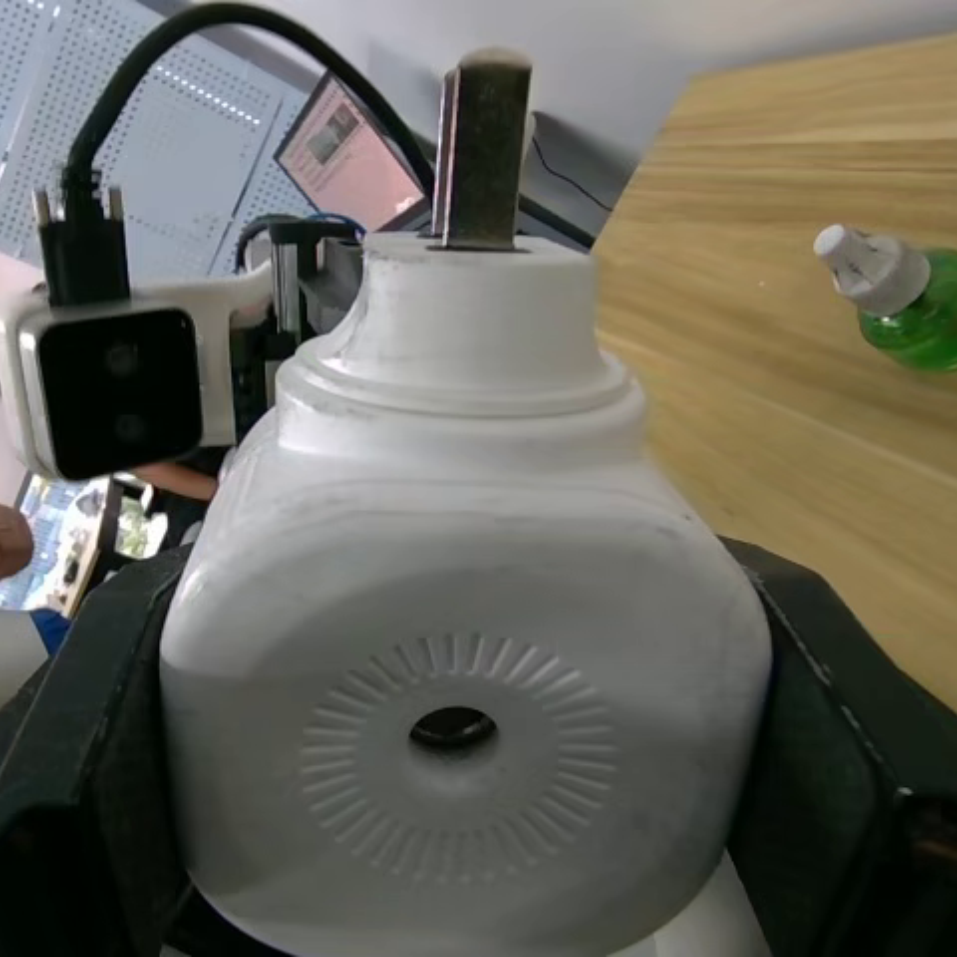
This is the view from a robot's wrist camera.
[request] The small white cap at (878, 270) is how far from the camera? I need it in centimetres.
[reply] 29 centimetres
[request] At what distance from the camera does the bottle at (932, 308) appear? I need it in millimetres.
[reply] 294 millimetres
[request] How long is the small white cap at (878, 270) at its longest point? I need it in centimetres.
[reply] 4 centimetres
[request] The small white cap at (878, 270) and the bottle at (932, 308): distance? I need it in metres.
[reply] 0.03 metres
